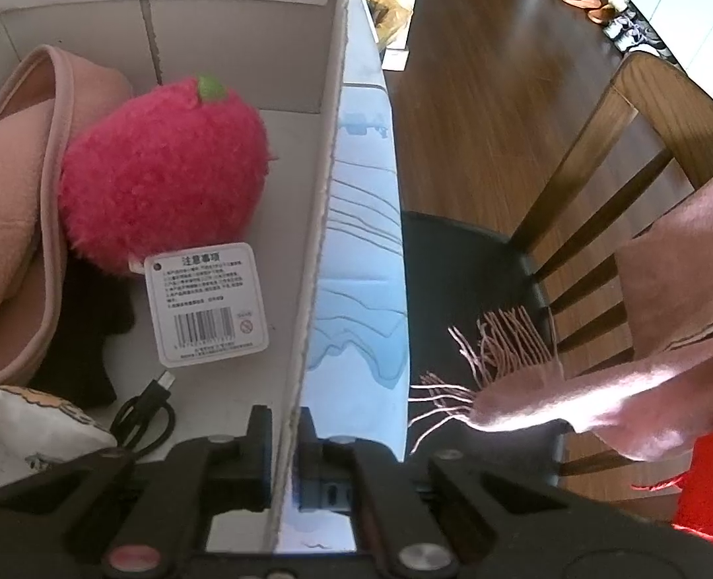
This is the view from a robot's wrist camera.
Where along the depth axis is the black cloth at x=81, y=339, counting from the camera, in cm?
about 18.5 centimeters
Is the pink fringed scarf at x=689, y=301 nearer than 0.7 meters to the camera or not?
yes
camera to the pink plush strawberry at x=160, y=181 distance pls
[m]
about 0.162 meters
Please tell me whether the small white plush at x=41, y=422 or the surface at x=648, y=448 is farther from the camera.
the surface at x=648, y=448
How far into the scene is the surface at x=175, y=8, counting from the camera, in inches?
about 8.4 inches
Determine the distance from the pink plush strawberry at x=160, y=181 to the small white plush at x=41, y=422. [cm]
about 9.6 centimeters
